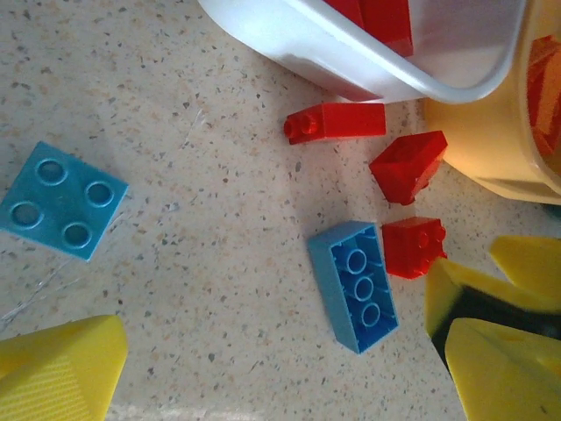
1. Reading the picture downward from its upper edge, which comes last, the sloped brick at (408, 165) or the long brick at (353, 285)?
The long brick.
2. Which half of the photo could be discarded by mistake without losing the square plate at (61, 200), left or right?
Right.
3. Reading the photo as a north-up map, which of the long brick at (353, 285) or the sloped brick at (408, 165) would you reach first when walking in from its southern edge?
The long brick.
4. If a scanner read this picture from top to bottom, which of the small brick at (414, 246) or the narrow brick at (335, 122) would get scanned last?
The small brick.
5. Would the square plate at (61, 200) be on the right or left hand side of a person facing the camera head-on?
Right.
